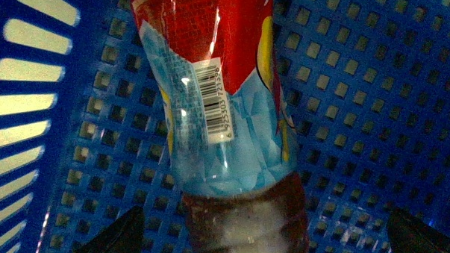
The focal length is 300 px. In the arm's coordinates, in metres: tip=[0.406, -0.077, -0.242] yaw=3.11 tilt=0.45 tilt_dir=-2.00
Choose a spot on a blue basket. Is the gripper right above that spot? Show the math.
Blue basket: pixel (373, 103)
Where the gripper would land: (247, 199)
Offset right in the picture ≈ 0.092 m
Offset up in the picture ≈ 0.045 m
Picture right, in the arm's axes = (cos(yaw), sin(yaw)) = (cos(3.11), sin(3.11)) = (-1.000, 0.032)
Picture up, in the arm's axes = (-sin(yaw), cos(yaw)) = (-0.032, -1.000)
Move = offset right × picture right + offset up × picture up = 0.092 × (-1.000, 0.032) + 0.045 × (-0.032, -1.000) = (-0.093, -0.042) m
New position = tip + move = (0.406, -0.077) + (-0.093, -0.042) = (0.313, -0.119) m
Distance to move = √((-0.093)² + (-0.042)²) = 0.102 m
Lined up (within 0.02 m)? 0.102 ≥ 0.02, so no
